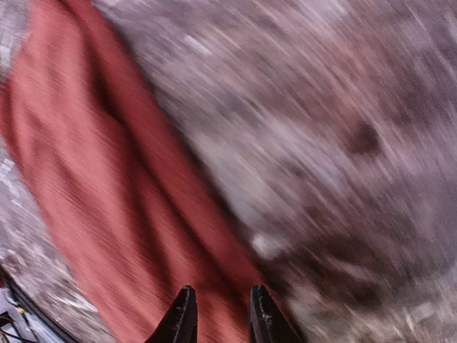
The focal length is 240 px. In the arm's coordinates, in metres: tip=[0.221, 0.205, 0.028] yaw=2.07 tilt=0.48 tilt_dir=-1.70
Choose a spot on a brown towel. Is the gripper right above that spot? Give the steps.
Brown towel: at (140, 231)
Spot straight below the gripper: (233, 281)
Offset right in the image ≈ -0.045 m
Offset up in the image ≈ 0.019 m
Image right, in the arm's axes = (cos(yaw), sin(yaw)) = (cos(2.07), sin(2.07)) = (-0.479, 0.878)
Image up, in the arm's axes = (-sin(yaw), cos(yaw)) = (-0.878, -0.479)
Move = offset right × image right + offset up × image up = -0.045 × (-0.479, 0.878) + 0.019 × (-0.878, -0.479) = (0.005, -0.049) m
Target = tip + move = (0.221, 0.205) + (0.005, -0.049) = (0.226, 0.156) m
Distance to move = √(0.005² + (-0.049)²) = 0.049 m
Lined up (within 0.02 m)? 0.049 ≥ 0.02, so no
